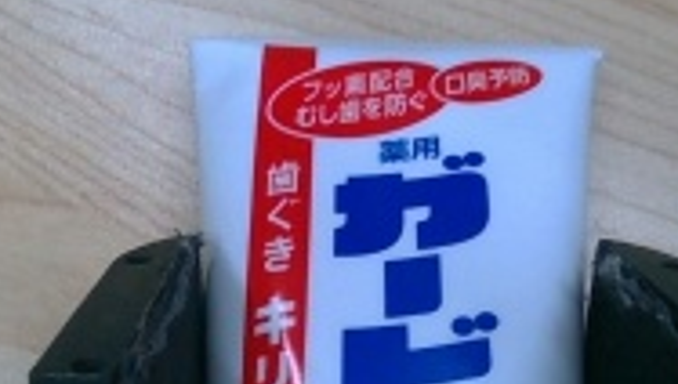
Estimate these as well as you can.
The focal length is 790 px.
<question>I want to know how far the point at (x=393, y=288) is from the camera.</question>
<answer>The depth is 3.7 in.</answer>
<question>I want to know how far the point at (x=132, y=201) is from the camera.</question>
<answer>The depth is 4.8 in.</answer>
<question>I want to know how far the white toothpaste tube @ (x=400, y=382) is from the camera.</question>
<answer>The depth is 3.5 in.</answer>
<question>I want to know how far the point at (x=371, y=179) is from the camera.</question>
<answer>The depth is 4.0 in.</answer>
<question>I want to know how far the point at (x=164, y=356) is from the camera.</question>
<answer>The depth is 3.0 in.</answer>
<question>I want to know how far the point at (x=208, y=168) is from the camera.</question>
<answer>The depth is 4.3 in.</answer>
